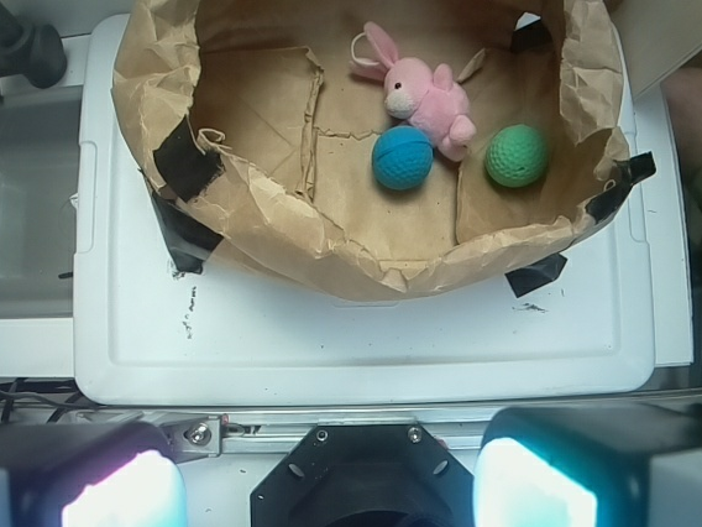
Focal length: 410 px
When the grey sink basin at column 1, row 209 is dragged toward the photo's centre, which side of it trails, left or right? left
Using clock directions with 12 straight ahead, is the grey sink basin at column 1, row 209 nearer 3 o'clock or 9 o'clock for someone behind the camera facing the same way? 9 o'clock
If a curtain were drawn across the photo starting from the left edge, would the green ball be hidden before the centre is? no
